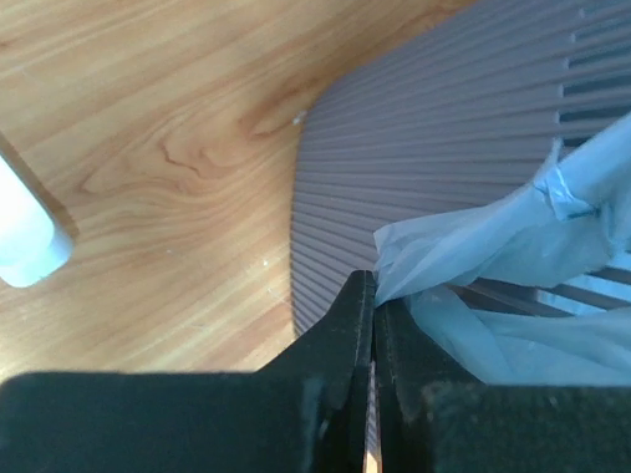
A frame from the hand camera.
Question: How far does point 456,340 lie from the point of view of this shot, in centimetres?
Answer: 11.4 cm from the camera.

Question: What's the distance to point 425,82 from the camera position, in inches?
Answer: About 7.0 in.

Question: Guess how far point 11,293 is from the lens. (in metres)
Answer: That's 0.255 m.

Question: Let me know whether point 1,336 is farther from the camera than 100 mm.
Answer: Yes

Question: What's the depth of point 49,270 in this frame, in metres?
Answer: Depth: 0.237 m.

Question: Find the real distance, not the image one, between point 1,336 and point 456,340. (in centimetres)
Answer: Roughly 22.2 cm.

